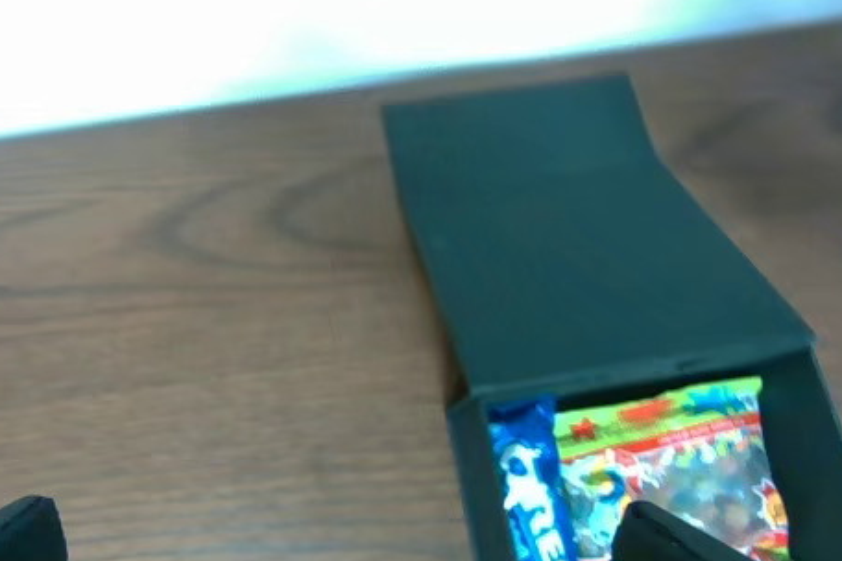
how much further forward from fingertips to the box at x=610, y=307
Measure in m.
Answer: 0.255
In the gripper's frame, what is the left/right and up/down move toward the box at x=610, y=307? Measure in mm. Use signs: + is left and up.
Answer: [-166, -79]
